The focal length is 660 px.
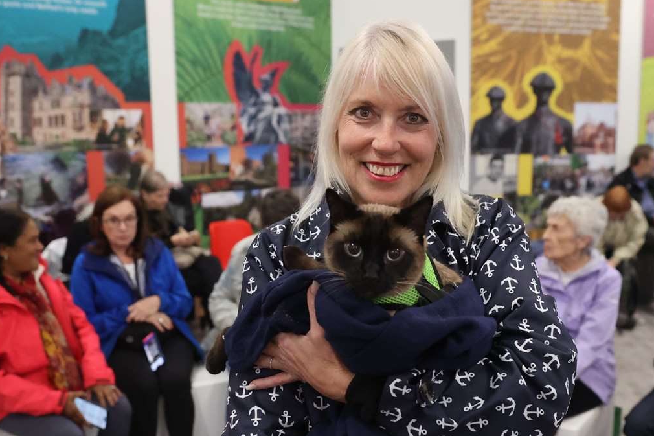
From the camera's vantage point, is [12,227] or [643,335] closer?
[12,227]

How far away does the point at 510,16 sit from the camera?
22.4 ft

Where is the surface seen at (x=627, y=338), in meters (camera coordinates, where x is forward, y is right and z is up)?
(5.99, 2.86, -1.15)

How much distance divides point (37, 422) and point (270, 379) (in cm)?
231

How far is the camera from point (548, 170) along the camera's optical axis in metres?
7.10

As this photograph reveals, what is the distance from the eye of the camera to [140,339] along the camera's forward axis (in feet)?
12.1

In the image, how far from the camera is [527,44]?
690 centimetres

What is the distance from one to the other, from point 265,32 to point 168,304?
11.9ft

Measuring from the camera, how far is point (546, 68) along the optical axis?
22.9ft

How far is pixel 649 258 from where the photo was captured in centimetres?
683

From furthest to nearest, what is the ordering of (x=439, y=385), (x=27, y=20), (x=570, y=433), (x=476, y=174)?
(x=476, y=174), (x=27, y=20), (x=570, y=433), (x=439, y=385)

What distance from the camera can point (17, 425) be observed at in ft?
10.2

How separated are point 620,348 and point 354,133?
530cm

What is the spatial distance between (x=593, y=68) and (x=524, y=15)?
999 mm

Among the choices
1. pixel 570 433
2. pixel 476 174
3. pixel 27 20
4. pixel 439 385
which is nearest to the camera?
pixel 439 385

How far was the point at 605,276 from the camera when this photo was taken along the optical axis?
3.30 m

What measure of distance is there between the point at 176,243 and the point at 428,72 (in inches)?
149

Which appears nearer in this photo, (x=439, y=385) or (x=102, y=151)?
(x=439, y=385)

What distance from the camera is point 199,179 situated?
6.34 meters

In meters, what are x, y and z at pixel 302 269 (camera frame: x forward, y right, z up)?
(1.28, -0.05, -0.10)

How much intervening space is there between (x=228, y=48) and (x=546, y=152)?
11.5 ft

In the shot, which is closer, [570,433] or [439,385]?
[439,385]

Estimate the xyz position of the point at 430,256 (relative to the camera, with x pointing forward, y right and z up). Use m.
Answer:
(1.32, 0.21, -0.08)
